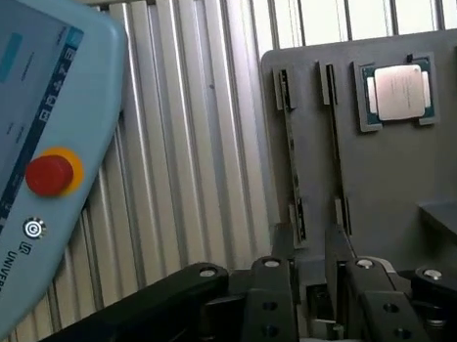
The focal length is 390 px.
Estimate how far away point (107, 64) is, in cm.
29.1
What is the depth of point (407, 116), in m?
0.305
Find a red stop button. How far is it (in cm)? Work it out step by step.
Pixel: (48, 173)
Opposite edges: (49, 155), (49, 195)
Apparent span = 195 - 155 = 40 px
Actual span: about 2.9 cm
Distance from the camera = focal length * actual span / apparent span = 390 * 2.9 / 40 = 28.3 cm
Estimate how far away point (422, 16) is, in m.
0.323
